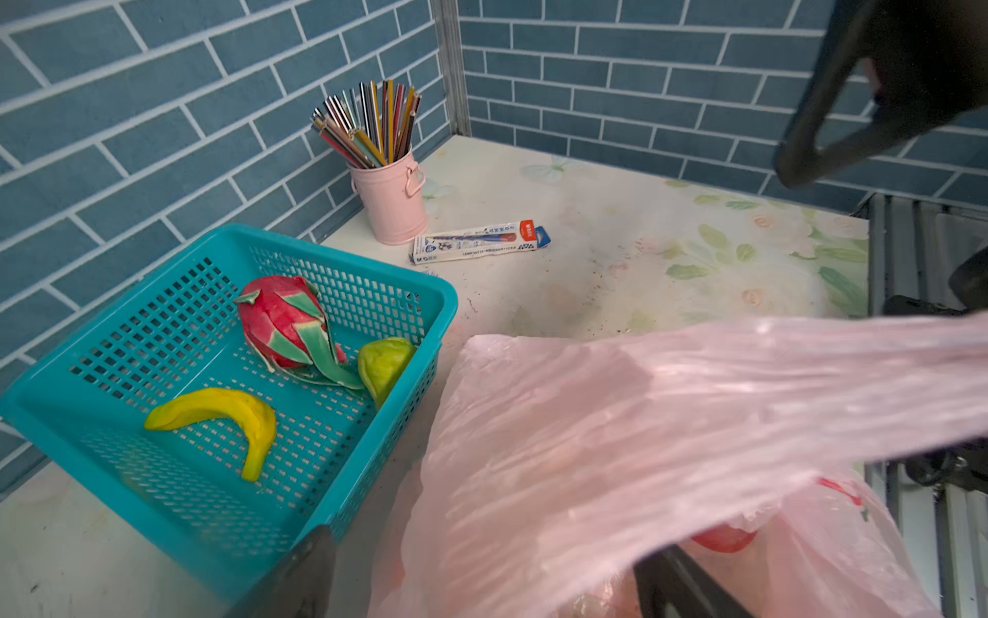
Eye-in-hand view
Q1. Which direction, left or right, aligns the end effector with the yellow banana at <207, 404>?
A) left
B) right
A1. A

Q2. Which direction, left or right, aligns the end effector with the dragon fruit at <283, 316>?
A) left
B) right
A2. A

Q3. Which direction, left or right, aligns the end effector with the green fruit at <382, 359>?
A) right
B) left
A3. B

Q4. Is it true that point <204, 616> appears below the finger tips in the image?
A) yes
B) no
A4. A

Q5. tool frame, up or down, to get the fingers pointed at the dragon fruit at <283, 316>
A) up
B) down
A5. B

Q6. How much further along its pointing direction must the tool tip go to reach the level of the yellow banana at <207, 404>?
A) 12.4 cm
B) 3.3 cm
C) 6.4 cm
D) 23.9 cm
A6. D

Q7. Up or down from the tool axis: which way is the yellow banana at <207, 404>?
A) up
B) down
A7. B

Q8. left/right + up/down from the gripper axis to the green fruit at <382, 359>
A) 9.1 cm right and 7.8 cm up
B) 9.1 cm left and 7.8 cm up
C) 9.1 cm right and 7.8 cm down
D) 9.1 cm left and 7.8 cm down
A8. D

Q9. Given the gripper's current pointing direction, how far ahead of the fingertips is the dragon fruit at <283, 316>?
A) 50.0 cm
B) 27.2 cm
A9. B

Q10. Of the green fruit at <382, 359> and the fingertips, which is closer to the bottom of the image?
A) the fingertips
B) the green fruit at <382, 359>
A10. A

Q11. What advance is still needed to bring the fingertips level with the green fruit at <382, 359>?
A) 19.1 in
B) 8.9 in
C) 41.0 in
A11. B

